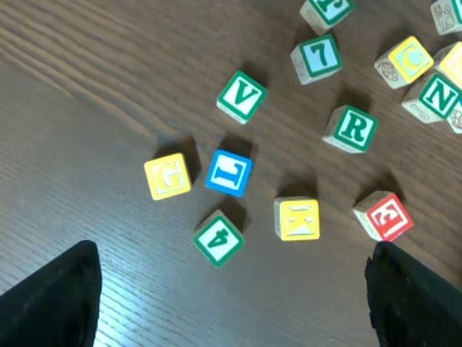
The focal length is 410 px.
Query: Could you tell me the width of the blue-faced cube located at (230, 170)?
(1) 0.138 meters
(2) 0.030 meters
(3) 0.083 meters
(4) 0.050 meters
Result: 2
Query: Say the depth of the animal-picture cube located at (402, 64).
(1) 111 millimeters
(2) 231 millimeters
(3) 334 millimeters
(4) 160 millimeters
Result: 3
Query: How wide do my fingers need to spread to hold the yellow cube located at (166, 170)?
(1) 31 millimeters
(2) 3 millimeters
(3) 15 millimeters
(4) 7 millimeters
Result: 1
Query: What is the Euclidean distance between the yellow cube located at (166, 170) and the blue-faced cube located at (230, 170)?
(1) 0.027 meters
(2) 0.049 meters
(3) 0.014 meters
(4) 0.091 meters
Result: 2
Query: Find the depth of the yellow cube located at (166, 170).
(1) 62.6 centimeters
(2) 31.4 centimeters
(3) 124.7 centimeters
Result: 2
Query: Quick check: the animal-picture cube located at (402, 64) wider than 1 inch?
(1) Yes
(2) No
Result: 1
